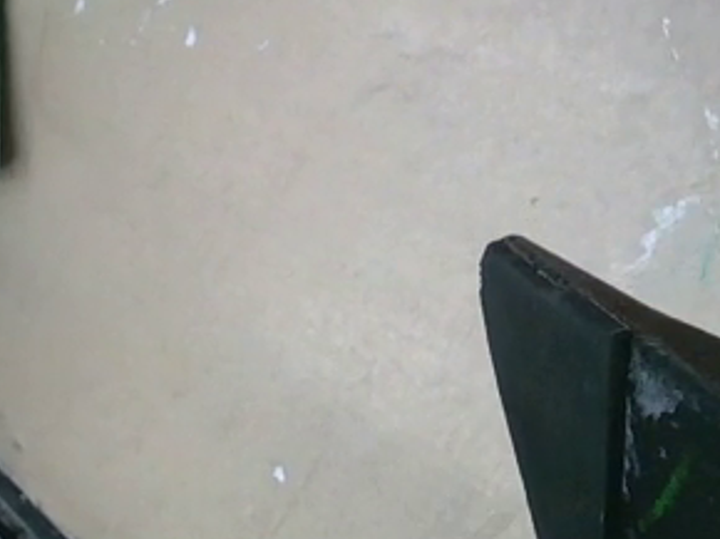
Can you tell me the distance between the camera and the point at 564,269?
5.10 inches

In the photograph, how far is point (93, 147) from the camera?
404mm

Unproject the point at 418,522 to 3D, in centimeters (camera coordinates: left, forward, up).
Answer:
(-1.7, 32.6, -7.9)

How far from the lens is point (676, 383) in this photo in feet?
0.31

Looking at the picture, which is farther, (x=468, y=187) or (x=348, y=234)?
(x=348, y=234)

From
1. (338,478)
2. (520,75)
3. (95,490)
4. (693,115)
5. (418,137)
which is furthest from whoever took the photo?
(95,490)

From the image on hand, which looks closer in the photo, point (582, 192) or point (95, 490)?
point (582, 192)

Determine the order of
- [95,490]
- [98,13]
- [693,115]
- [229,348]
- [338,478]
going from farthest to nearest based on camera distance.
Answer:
1. [95,490]
2. [98,13]
3. [229,348]
4. [338,478]
5. [693,115]

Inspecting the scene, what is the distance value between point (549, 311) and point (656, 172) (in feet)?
0.52

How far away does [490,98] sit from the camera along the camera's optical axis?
0.29 metres

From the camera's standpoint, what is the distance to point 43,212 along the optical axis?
1.406ft

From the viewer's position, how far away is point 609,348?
0.353ft

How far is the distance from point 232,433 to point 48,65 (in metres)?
0.18

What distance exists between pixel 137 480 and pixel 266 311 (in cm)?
10.5

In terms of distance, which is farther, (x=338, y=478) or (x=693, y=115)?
(x=338, y=478)

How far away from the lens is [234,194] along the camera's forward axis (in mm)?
359

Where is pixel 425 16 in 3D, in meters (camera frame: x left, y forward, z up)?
(-0.020, 0.305, 0.079)

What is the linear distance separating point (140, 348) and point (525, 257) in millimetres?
285

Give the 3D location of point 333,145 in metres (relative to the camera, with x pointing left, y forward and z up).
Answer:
(0.009, 0.330, 0.042)

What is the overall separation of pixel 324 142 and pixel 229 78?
50 mm

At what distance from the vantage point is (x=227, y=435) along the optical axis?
372 mm

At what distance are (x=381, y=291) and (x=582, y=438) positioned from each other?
209 millimetres

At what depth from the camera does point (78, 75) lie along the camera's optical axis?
0.41 m
